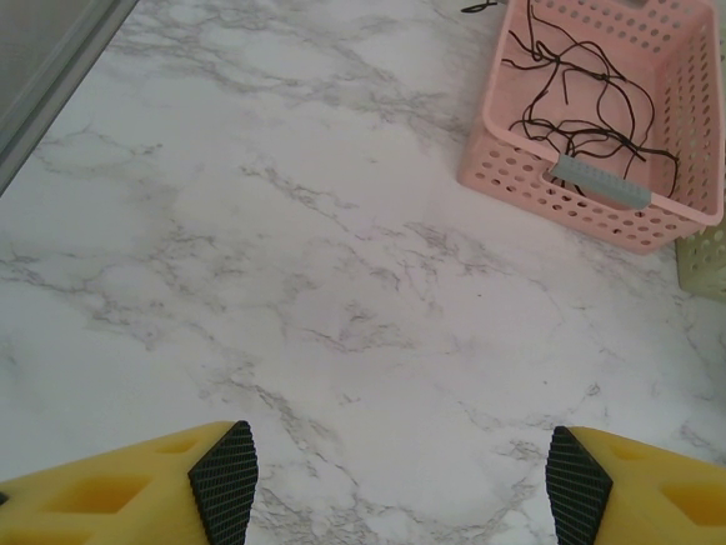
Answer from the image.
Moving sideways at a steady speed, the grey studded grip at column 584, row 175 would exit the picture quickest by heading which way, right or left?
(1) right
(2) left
1
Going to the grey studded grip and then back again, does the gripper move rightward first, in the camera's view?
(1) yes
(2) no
1
